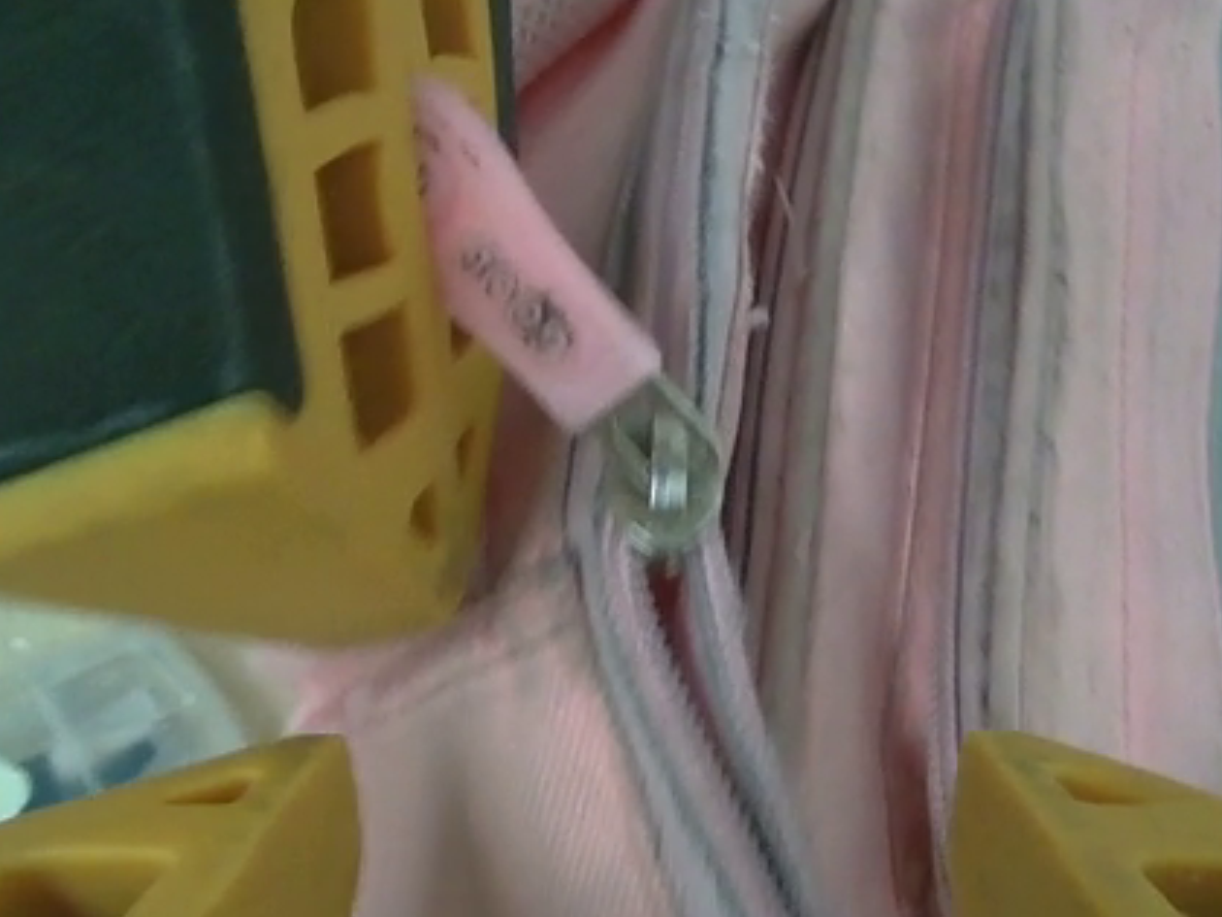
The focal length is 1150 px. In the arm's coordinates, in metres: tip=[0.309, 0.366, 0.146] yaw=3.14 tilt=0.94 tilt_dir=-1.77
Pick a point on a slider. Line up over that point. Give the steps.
Slider: pixel (670, 475)
Going straight down, the gripper lands at: (615, 804)
Offset right in the image ≈ 0.001 m
Offset up in the image ≈ 0.026 m
Image right, in the arm's axes = (cos(yaw), sin(yaw)) = (cos(3.14), sin(3.14)) = (-1.000, 0.002)
Image up, in the arm's axes = (-sin(yaw), cos(yaw)) = (-0.002, -1.000)
Move = offset right · image right + offset up · image up = 0.001 · (-1.000, 0.002) + 0.026 · (-0.002, -1.000) = (-0.001, -0.026) m
Goal = tip + move = (0.309, 0.366) + (-0.001, -0.026) = (0.308, 0.340) m
Length of the move = √((-0.001)² + (-0.026)²) = 0.026 m
Lined up before moving (within 0.02 m)? 0.026 ≥ 0.02, so no
